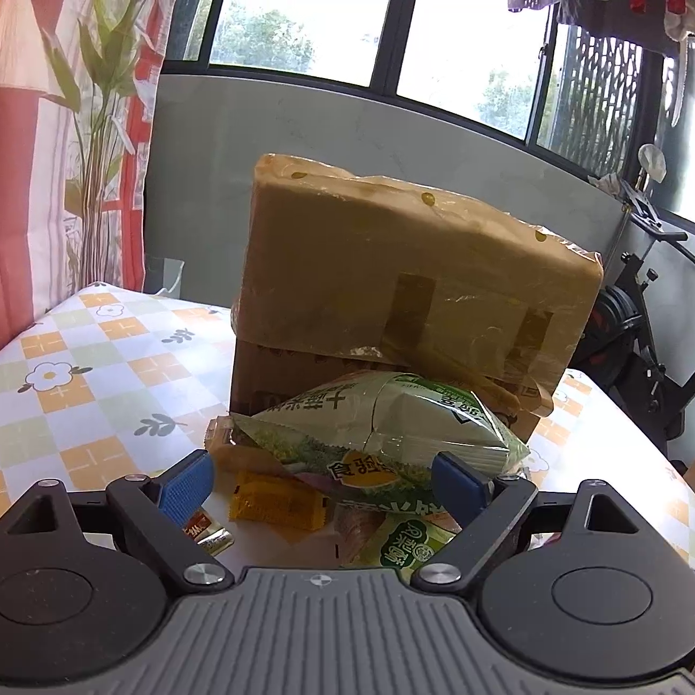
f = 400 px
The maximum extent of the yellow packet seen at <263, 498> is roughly 7.0 centimeters.
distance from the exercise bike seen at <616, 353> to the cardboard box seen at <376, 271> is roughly 163.3 centimeters
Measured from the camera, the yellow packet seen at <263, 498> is 27.8 centimeters away.
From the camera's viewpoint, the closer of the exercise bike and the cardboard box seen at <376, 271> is the cardboard box.
